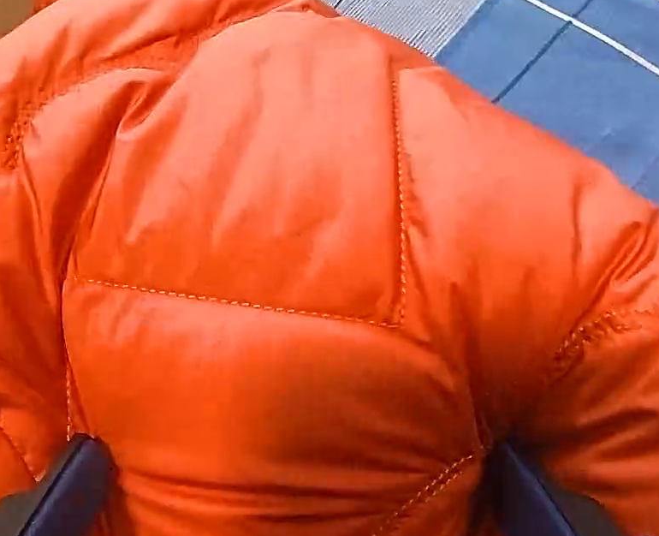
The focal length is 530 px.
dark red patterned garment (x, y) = Can't see any dark red patterned garment
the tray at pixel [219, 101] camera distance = Not in view
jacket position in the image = [300, 264]
